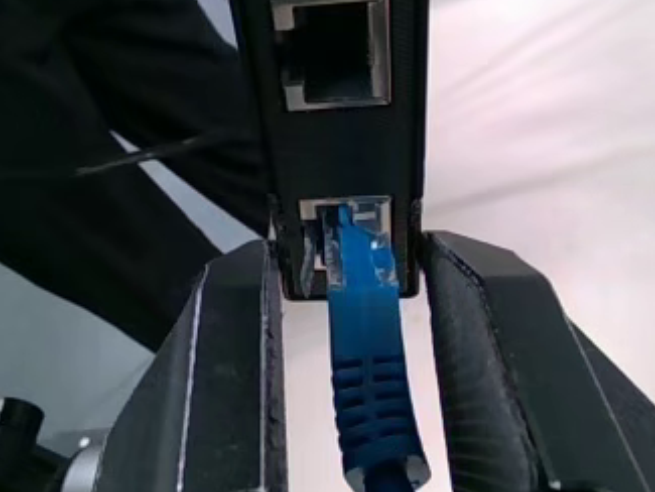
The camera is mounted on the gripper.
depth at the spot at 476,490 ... 0.08m
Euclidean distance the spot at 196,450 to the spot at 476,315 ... 0.03m
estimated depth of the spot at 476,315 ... 0.08m
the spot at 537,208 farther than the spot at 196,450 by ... 0.22m
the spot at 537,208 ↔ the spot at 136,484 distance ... 0.24m
